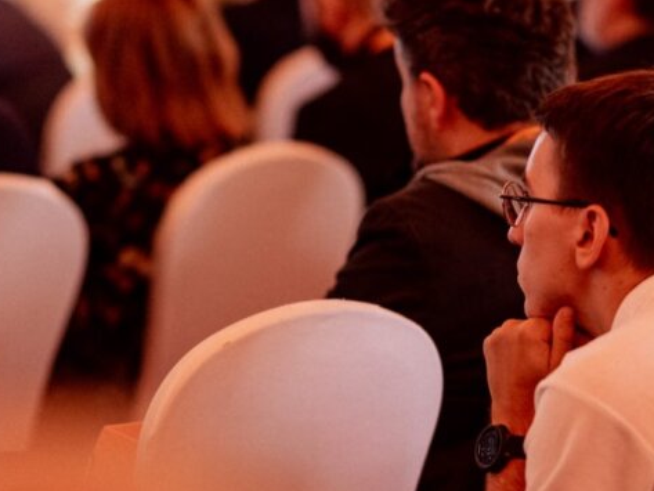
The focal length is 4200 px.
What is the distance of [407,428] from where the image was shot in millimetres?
5125

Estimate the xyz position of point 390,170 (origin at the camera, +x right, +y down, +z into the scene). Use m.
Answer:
(0.14, -0.17, 9.45)

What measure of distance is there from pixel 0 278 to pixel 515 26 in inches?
51.4

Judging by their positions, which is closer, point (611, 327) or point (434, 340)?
point (611, 327)

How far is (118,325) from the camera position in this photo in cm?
805

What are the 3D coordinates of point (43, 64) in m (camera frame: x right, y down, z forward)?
(-0.84, -0.54, 12.42)

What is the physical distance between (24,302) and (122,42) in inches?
43.9

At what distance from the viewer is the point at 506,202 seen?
4.85m

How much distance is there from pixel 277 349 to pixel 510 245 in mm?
905

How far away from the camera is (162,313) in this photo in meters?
7.91

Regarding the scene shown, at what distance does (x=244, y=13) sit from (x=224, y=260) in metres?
5.77

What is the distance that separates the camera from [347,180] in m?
8.15

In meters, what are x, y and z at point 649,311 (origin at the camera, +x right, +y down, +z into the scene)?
(0.33, 0.07, 4.29)

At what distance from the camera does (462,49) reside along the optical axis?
6.12 metres

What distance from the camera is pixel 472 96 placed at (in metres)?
6.12

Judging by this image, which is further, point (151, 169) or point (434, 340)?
point (151, 169)

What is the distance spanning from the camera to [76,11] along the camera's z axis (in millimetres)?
14862

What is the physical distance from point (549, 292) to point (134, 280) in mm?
3340

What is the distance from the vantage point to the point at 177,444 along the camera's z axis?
15.4ft

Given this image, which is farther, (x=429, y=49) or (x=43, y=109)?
(x=43, y=109)

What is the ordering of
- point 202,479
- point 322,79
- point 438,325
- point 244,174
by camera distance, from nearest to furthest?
1. point 202,479
2. point 438,325
3. point 244,174
4. point 322,79

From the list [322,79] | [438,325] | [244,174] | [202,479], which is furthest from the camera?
[322,79]

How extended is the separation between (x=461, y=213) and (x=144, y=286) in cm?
245
